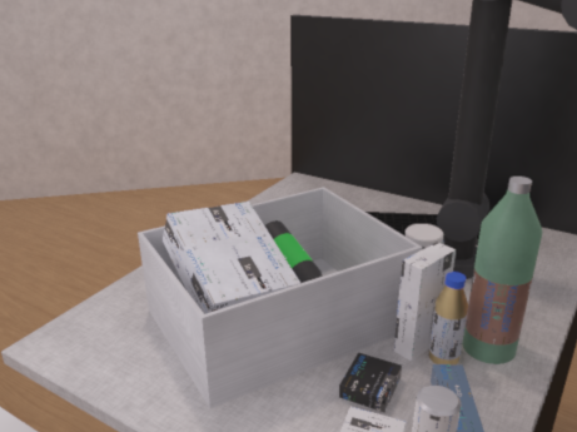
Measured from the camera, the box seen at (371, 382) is ninety centimetres away.
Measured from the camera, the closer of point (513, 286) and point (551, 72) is point (513, 286).
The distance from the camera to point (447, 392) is seventy-three centimetres.
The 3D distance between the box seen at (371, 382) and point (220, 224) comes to thirty-six centimetres.
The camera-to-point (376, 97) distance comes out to one hundred fifty-two centimetres.
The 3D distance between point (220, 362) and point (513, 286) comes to forty-six centimetres.
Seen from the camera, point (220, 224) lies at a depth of one hundred centimetres.
